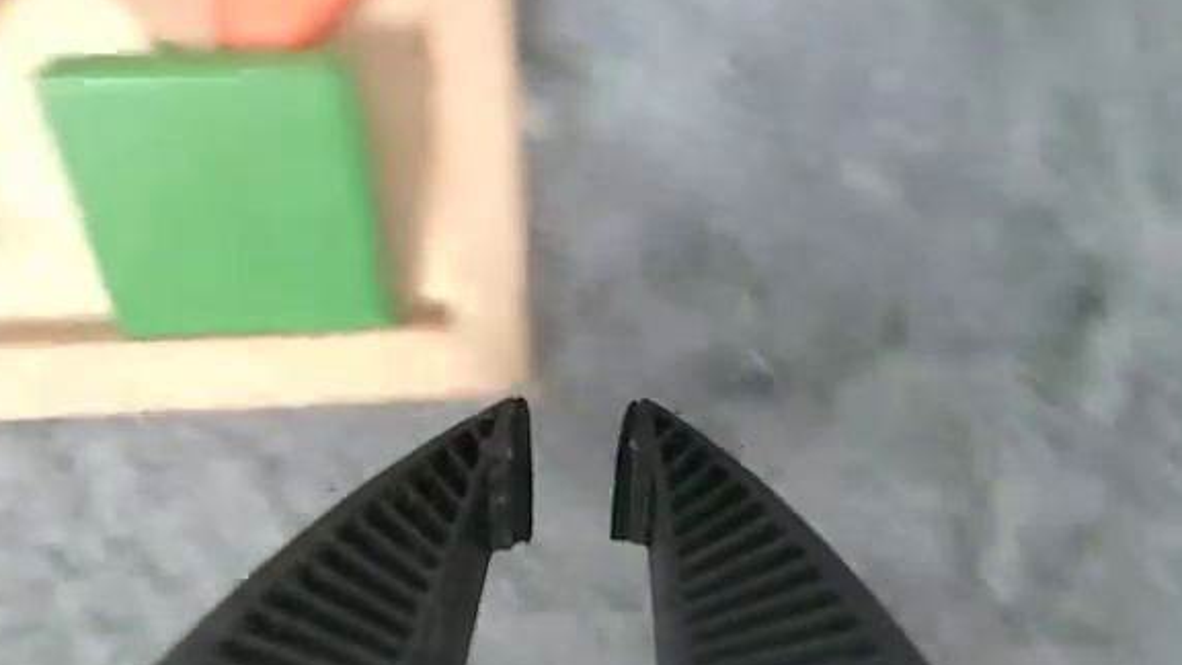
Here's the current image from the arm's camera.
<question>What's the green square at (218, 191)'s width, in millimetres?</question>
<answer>Approximately 38 mm</answer>
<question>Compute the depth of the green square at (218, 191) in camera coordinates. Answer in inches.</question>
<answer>Approximately 4.7 in</answer>
